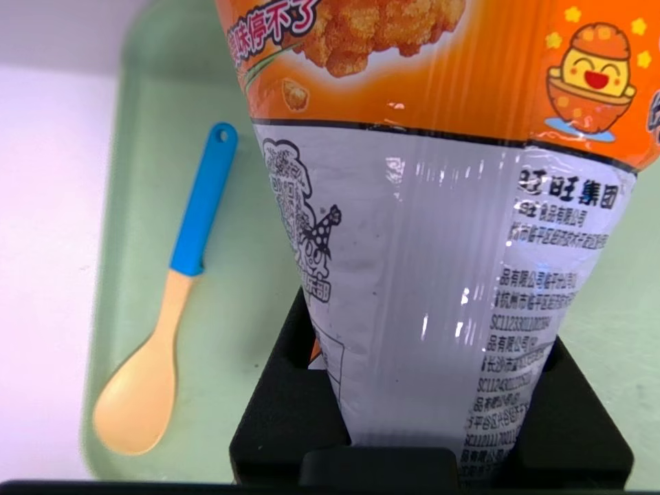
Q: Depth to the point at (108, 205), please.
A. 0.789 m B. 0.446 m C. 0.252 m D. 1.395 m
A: C
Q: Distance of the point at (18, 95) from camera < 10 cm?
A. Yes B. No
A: B
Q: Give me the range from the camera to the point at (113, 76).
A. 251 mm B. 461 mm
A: A
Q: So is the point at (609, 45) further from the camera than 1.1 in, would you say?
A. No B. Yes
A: B
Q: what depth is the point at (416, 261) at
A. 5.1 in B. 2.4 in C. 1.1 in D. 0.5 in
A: B
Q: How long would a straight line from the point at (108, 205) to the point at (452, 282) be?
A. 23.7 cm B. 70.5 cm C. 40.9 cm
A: A
